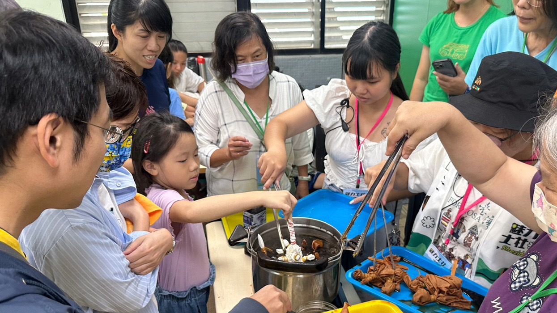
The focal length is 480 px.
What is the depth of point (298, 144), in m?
2.195
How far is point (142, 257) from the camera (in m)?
1.149
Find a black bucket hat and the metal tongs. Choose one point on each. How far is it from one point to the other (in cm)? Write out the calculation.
Black bucket hat: at (508, 91), depth ≈ 125.3 cm
Metal tongs: at (369, 195), depth ≈ 120.9 cm
Gap in the image plane ≈ 45.2 cm
Depth gap = 125.3 − 120.9 = 4.4 cm
Straight-line distance = √(gap in the image plane² + depth gap²) = √(45.2² + 4.4²) = 45.4 cm
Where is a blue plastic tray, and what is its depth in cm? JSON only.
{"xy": [405, 295], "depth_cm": 125.3}
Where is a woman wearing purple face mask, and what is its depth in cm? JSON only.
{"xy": [245, 109], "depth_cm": 204.1}
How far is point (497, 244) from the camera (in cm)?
132.2
